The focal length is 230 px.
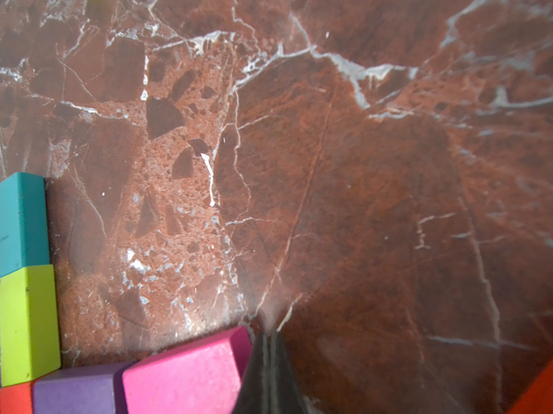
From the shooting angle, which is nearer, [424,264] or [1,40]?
[424,264]

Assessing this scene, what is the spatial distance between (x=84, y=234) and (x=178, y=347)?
0.094 meters

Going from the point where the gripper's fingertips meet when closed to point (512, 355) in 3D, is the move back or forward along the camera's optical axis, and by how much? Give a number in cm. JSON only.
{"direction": "back", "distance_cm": 1.8}

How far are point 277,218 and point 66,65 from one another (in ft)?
0.644

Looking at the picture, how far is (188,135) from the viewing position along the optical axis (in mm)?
126

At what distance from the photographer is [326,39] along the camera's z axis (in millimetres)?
107

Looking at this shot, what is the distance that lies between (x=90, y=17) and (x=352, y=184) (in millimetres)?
214

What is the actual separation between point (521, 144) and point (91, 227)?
209mm

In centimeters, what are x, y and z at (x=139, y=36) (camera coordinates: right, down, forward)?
(-8.8, -10.2, 14.5)

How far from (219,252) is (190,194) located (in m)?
0.033

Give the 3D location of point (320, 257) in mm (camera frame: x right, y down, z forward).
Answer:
(18, 20, 98)

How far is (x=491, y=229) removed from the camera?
3.25 inches

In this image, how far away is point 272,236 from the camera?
0.105 metres

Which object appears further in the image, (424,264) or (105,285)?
(105,285)

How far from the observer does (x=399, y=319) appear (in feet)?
0.287

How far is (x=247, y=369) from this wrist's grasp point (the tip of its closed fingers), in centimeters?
2.4

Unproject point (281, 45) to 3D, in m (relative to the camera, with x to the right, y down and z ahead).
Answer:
(0.002, -0.074, 0.114)

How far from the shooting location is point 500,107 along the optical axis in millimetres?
86

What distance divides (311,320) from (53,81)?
0.778ft

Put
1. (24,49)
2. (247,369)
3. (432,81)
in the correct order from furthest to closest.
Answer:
(24,49) → (432,81) → (247,369)

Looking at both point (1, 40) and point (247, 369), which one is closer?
point (247, 369)

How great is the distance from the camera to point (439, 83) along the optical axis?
0.092 m

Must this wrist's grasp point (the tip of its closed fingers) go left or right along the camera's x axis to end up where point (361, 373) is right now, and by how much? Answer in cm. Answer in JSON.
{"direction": "right", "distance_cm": 3.5}

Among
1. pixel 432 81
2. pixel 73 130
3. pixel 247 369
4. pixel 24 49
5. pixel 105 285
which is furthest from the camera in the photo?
pixel 24 49

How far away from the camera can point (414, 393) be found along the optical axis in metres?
0.084

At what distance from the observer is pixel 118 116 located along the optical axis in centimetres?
14.4

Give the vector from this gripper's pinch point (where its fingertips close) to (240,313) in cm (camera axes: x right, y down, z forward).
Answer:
(-1.3, -0.6, 1.1)
